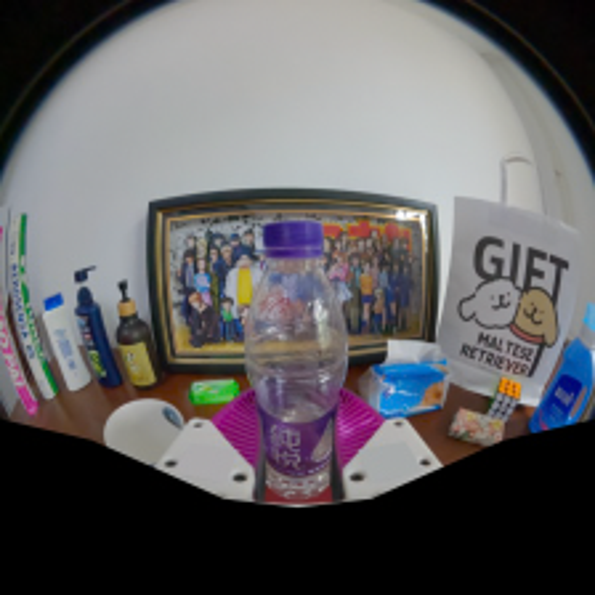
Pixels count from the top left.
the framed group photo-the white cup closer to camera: The white cup.
